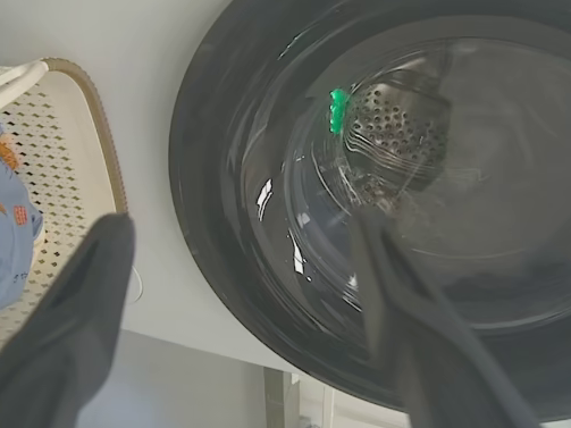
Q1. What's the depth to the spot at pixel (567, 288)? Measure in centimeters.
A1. 50.0 cm

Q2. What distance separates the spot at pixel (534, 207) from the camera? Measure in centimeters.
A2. 49.0 cm

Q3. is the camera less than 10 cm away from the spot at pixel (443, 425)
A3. Yes

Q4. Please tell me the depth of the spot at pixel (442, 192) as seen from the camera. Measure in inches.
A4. 20.3 in

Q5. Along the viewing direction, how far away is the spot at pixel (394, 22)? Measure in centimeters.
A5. 37.0 cm

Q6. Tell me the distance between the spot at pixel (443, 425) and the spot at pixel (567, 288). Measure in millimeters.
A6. 475 mm

